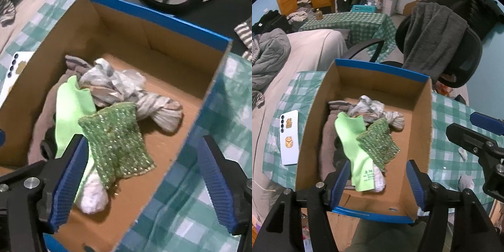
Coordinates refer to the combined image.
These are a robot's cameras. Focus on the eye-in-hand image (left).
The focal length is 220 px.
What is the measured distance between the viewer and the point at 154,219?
300 millimetres

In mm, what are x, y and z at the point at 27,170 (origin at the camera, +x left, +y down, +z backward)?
(66, 33, -140)

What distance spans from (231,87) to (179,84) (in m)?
0.079

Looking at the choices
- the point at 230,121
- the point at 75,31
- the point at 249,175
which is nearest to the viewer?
the point at 249,175

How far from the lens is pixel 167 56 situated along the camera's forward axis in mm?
336

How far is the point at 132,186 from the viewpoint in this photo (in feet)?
1.040

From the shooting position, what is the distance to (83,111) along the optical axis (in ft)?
0.951

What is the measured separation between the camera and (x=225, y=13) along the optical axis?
0.553 metres

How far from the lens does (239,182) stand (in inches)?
3.42

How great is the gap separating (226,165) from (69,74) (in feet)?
0.915

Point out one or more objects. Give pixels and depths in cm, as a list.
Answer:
- white sock (92, 197): 29.2 cm
- sparkly green knit cloth (116, 142): 29.5 cm
- light green sock (69, 110): 29.1 cm
- knotted grey-white cloth (136, 88): 29.0 cm

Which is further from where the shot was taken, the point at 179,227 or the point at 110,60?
the point at 110,60

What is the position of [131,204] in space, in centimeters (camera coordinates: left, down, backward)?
(-0.7, 11.5, -31.3)

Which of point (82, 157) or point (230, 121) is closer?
point (82, 157)

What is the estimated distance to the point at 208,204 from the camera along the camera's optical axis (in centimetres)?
28.3

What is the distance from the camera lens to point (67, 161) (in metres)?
0.104

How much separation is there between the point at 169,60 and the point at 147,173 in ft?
0.573

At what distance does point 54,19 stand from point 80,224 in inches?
16.08
